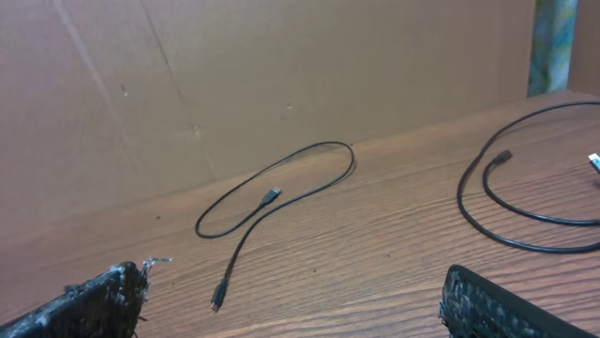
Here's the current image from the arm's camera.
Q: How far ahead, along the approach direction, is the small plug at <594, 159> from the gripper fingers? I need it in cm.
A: The small plug at <594, 159> is 24.3 centimetres ahead.
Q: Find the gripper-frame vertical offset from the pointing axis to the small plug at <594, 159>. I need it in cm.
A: You'd move 6.1 centimetres down.
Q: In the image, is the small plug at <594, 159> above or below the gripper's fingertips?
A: In the image, the small plug at <594, 159> is above the gripper's fingertips.
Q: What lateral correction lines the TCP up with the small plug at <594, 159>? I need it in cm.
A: My estimate is 33.2 centimetres right.
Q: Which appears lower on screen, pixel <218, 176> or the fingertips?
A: The fingertips are lower in the image.
